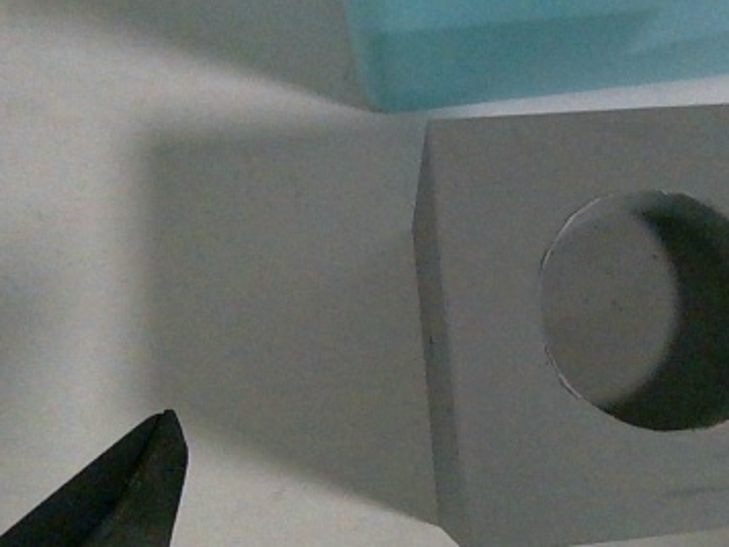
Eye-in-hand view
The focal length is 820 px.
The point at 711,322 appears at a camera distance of 17.6 cm.
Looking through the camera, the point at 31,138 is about 26.1 cm away.
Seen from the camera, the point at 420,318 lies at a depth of 23.8 cm.
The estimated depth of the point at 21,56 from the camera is 26.8 cm.
